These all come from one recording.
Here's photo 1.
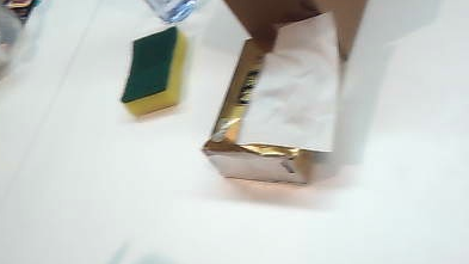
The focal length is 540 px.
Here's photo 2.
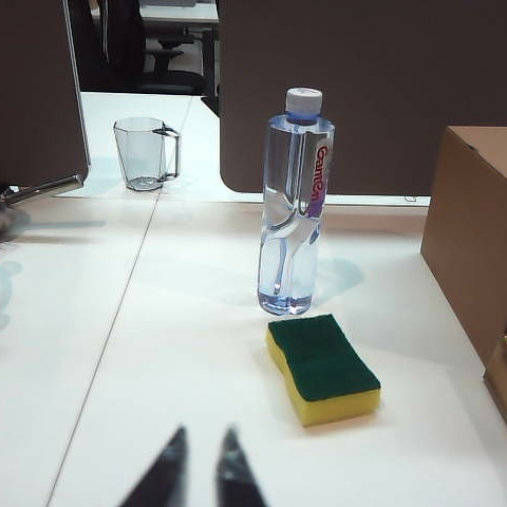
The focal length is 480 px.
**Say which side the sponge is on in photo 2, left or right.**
right

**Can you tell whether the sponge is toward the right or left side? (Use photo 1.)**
left

